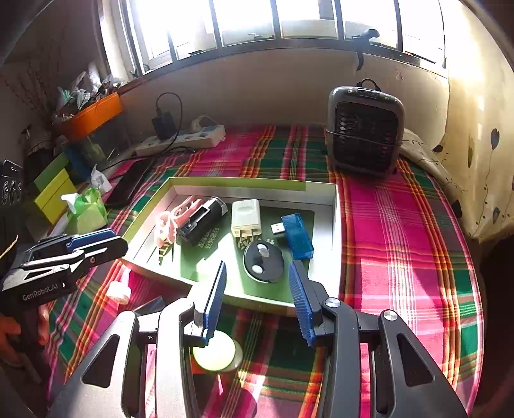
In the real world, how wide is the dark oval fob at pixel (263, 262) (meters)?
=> about 0.040 m
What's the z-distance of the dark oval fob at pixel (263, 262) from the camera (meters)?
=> about 0.180 m
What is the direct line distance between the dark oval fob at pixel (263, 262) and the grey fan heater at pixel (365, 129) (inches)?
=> about 8.7 in
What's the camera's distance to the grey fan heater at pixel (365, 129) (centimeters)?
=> about 22.4 cm
